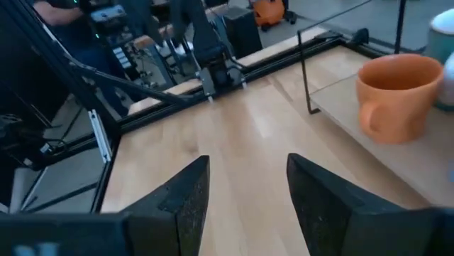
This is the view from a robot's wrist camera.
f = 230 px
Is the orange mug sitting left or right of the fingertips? Right
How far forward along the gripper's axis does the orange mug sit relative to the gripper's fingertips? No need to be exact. 160 millimetres
